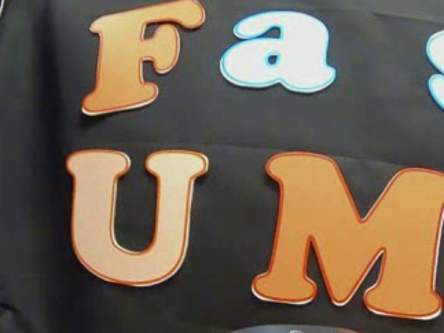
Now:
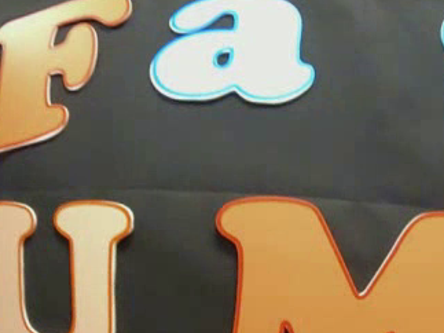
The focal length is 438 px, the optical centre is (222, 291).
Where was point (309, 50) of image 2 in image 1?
[333, 56]
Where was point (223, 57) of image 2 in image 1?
[272, 58]
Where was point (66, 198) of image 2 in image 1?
[156, 148]
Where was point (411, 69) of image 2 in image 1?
[403, 72]
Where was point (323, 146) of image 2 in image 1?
[340, 122]
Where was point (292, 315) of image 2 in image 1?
[315, 232]
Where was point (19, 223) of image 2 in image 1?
[115, 165]
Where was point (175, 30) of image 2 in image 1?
[237, 36]
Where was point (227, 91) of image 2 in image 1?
[275, 82]
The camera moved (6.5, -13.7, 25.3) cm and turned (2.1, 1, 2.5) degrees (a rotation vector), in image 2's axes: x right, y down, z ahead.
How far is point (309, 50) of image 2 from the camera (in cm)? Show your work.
In image 1: (333, 56)
Lens distortion: too large to triangulate
Depth by eye ≈ 53.3 cm
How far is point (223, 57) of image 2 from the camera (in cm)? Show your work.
In image 1: (272, 58)
Lens distortion: too large to triangulate
Depth by eye ≈ 56.2 cm
